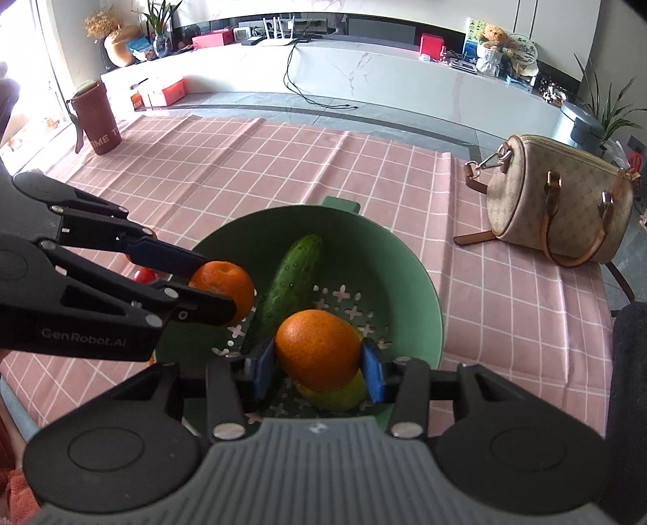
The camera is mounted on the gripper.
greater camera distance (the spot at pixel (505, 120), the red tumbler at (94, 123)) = The spot at pixel (505, 120)
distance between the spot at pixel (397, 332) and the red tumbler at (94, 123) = 649 mm
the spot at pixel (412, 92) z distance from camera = 1295 mm
